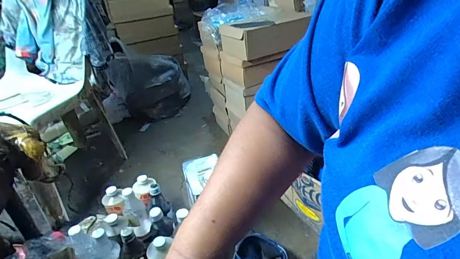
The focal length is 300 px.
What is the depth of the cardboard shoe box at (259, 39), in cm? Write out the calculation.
Opposite edges: (221, 41), (308, 25)
Physical size ≈ 32.3 cm
Size in pixels = √((308 - 221)² + (41 - 25)²) = 88 px
Distance = focal length · physical size / size in pixels = 300 · 32.3 / 88 = 110.1 cm
